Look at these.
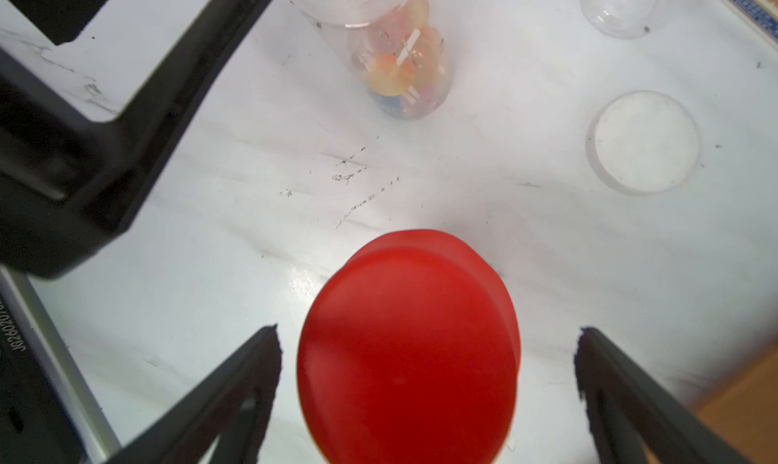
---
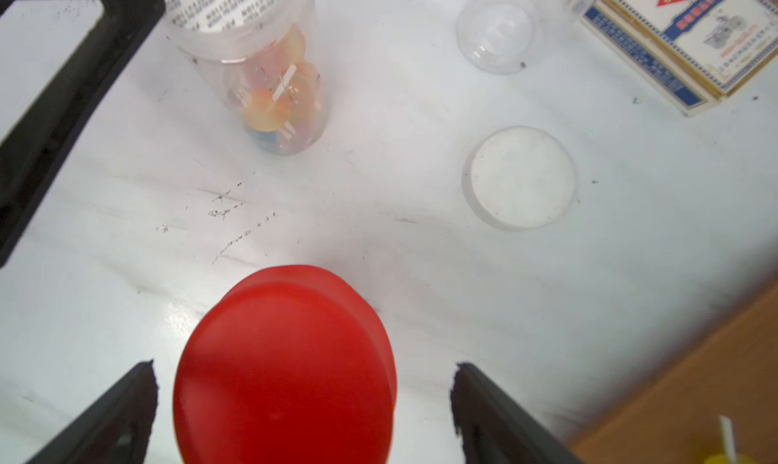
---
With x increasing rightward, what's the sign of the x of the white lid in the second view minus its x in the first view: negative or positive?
negative
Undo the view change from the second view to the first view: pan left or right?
right
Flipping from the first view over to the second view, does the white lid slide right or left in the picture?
left
